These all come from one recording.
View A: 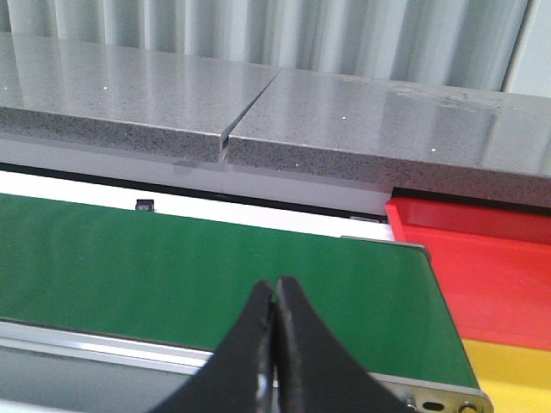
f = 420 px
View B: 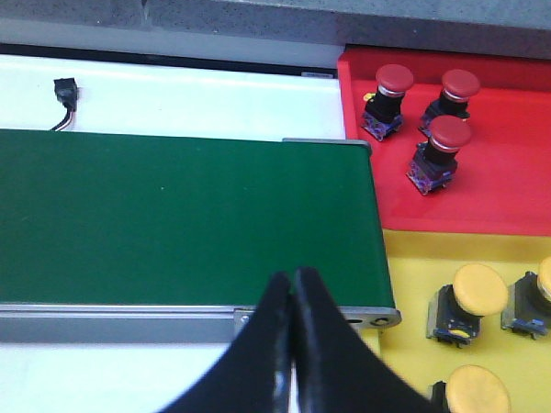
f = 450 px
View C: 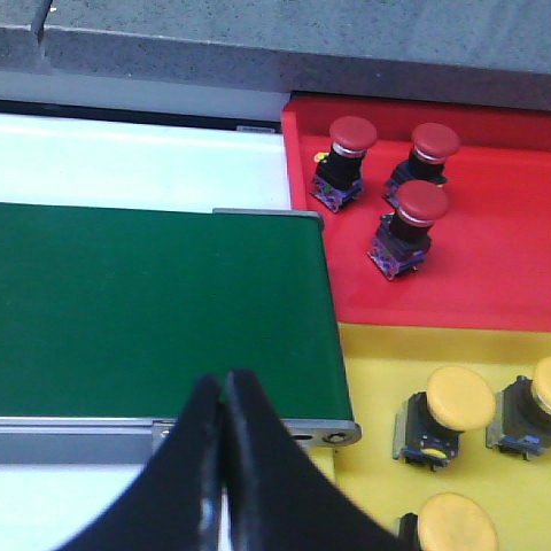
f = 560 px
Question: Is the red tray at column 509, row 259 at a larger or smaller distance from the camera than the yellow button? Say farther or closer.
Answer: farther

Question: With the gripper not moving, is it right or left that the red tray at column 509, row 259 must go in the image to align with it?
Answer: left

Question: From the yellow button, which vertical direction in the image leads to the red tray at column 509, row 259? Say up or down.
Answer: up

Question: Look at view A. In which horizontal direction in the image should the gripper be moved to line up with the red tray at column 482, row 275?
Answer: right

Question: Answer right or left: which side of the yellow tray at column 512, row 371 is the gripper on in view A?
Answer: left

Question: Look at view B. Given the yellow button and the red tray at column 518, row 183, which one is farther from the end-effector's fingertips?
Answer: red tray

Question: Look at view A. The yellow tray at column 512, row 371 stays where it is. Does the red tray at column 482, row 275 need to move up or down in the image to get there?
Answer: down

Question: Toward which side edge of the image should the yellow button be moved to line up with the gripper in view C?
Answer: left

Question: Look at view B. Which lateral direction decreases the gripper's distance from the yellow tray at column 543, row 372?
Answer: right

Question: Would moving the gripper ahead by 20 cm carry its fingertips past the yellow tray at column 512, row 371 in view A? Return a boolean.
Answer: true

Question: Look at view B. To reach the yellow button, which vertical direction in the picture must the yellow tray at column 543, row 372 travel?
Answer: up

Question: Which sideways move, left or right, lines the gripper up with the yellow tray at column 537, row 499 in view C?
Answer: right

